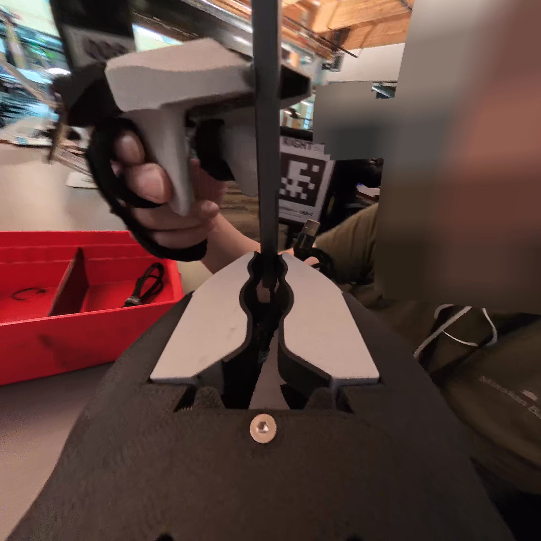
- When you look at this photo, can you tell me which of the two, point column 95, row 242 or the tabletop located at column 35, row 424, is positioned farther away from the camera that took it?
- Point column 95, row 242 is further away.
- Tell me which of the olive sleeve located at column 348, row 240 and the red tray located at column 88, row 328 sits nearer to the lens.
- The red tray is closer to the camera.
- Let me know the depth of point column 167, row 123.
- It's about 86 mm away.
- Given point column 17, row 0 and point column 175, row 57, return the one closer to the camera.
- Going with point column 175, row 57.
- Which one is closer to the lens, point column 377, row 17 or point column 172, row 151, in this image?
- Point column 172, row 151, it seems.
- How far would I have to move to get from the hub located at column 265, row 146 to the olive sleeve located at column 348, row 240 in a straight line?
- Around 326 mm.
